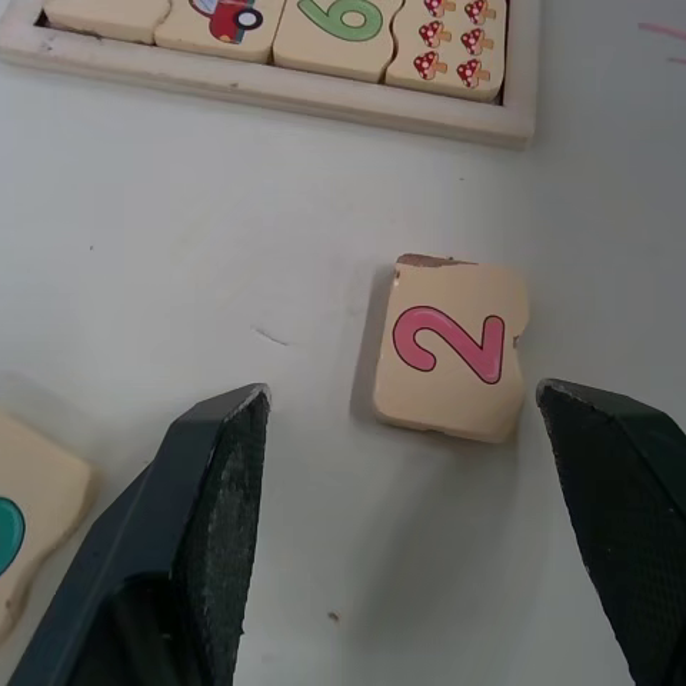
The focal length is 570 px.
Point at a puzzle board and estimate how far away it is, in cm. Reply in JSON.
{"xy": [319, 57], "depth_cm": 13.0}
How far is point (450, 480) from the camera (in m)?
0.101
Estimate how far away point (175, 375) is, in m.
0.104
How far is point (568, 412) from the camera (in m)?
0.083
